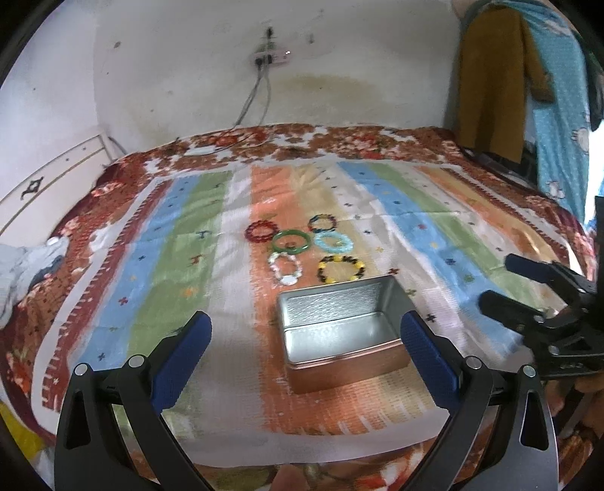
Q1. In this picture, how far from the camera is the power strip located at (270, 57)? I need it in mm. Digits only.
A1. 779

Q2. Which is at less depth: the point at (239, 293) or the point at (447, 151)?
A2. point at (239, 293)

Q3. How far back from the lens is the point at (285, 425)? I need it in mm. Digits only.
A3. 177

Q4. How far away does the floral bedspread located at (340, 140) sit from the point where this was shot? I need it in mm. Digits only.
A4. 987

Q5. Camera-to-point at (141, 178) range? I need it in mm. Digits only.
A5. 724

